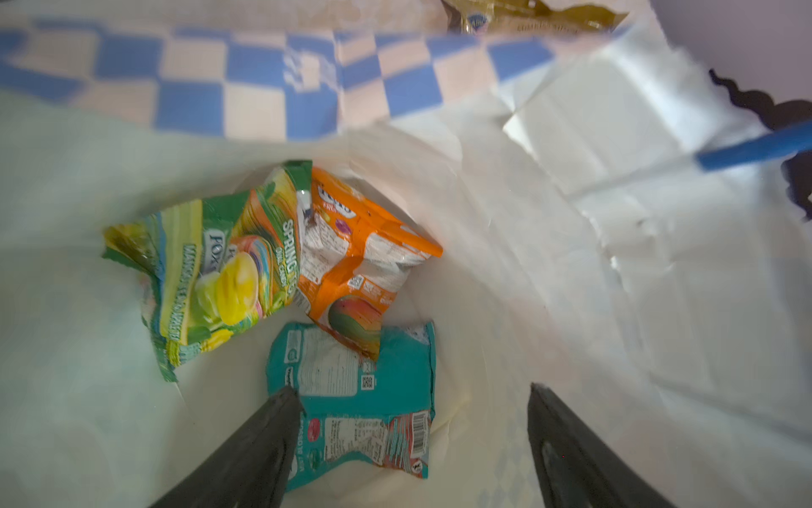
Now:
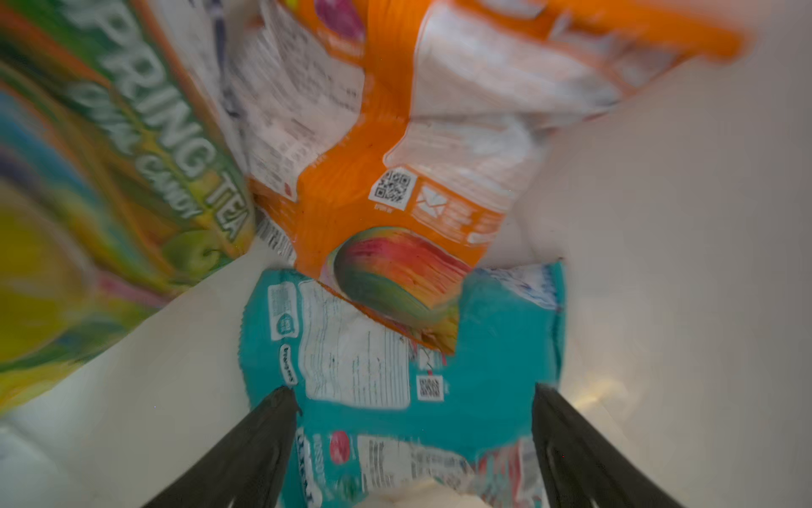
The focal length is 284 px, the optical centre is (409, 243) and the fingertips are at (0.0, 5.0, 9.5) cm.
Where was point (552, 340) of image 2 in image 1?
[429, 361]
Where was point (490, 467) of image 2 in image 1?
[396, 426]
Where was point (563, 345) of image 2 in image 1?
[434, 365]
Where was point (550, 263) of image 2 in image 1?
[427, 323]
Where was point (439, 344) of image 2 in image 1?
[370, 356]
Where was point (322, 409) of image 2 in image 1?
[308, 402]
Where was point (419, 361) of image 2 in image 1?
[363, 368]
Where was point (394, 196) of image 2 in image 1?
[356, 284]
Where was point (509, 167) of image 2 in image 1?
[394, 278]
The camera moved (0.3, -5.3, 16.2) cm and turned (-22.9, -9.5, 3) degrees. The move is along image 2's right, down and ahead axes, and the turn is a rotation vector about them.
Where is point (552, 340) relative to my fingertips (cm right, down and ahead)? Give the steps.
Same point in image 1: (429, 361)
Lens distortion: small, but non-square pixels can throw off triangulation
Depth ≈ 13.3 cm
Right of the camera ≈ 6.7 cm
Down from the camera ≈ 4.3 cm
Offset = (right, down, depth) - fingertips = (6.7, 4.3, 13.3) - (0.0, 5.0, 9.5) = (6.7, -0.7, 3.8) cm
Between the fingers? no
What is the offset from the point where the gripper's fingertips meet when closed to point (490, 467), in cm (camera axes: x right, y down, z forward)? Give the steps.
Same point in image 1: (396, 426)
Lens distortion: small
Without the rotation = (396, 426) rotated by (22.9, 9.5, -3) degrees = (448, 292)
Parallax in y = 292 - 467 = -175 px
Pixels from centre = 292 - 243 = 49 px
Depth = (focal length × move down - pixels from centre × move ahead) / parallax = (284 × (-5.3) - 49 × 16.2) / (-175) = (-1505.2 - 793.8) / (-175) = -2299 / (-175) = 13.1 cm
Right of the camera ≈ 3.8 cm
Down from the camera ≈ 9.7 cm
Offset = (right, down, depth) - fingertips = (3.8, 9.7, 13.1) - (0.0, 5.0, 9.5) = (3.8, 4.7, 3.6) cm
Between the fingers? no
